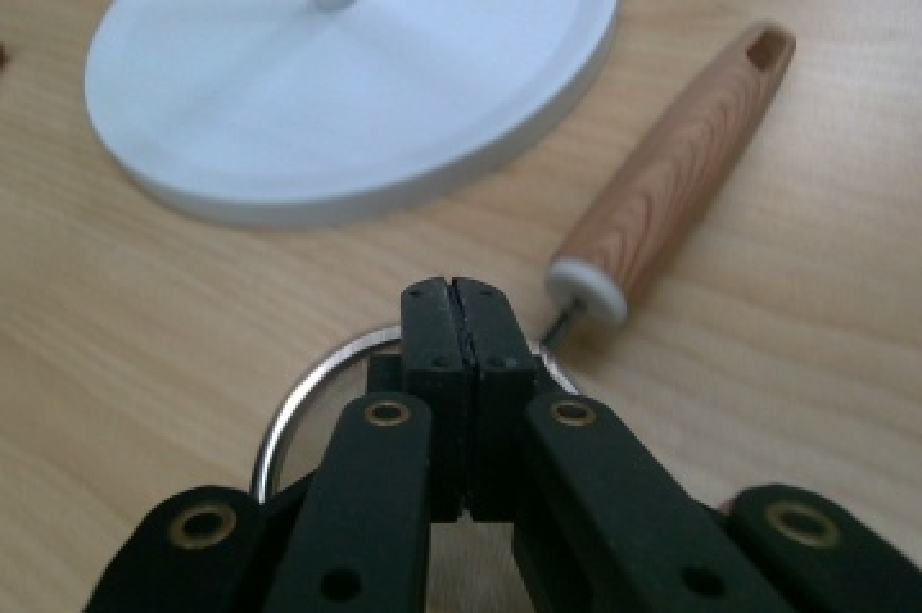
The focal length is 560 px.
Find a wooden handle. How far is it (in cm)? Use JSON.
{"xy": [676, 165], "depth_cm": 13.9}
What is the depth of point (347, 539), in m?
0.05
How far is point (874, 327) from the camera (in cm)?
13.1
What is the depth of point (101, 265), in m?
0.18
